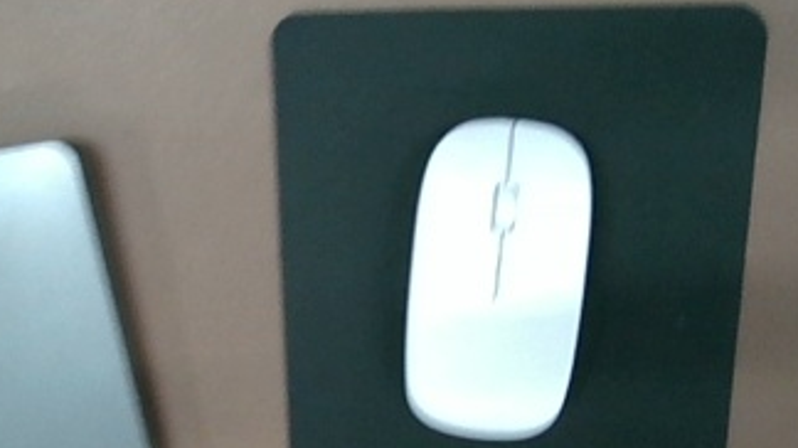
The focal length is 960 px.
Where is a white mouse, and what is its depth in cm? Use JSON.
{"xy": [501, 232], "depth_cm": 31.4}
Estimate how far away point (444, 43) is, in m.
0.322
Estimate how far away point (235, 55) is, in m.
0.333
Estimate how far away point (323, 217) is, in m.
0.345
